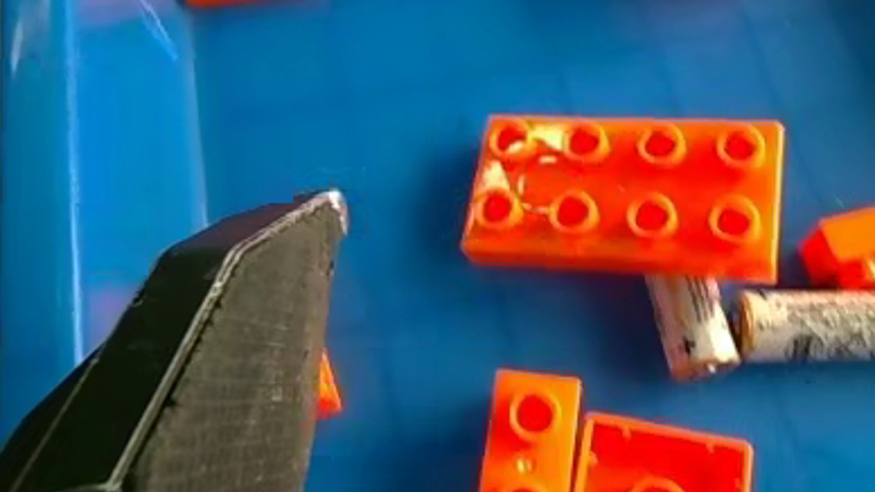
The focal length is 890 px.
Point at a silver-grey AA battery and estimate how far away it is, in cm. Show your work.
Position in the image: (785, 326)
Edges: (854, 292), (854, 359)
Apparent span = 359 − 292 = 67 px
True span ≈ 1.3 cm
Distance = focal length × true span ÷ apparent span = 890 × 1.3 ÷ 67 = 17.3 cm
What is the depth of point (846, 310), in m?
0.178
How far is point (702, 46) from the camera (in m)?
0.219
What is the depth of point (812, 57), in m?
0.220
